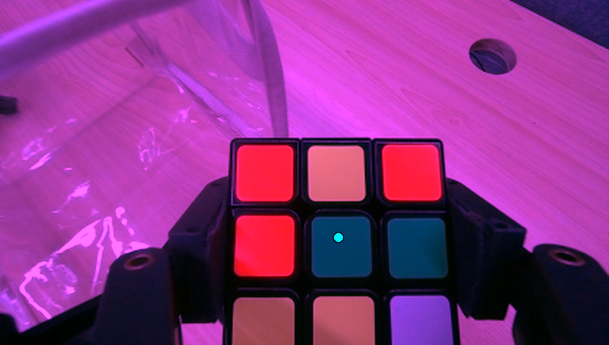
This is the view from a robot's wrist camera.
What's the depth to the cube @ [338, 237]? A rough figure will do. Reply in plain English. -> In this image, the depth of the cube @ [338, 237] is roughly 8 cm.
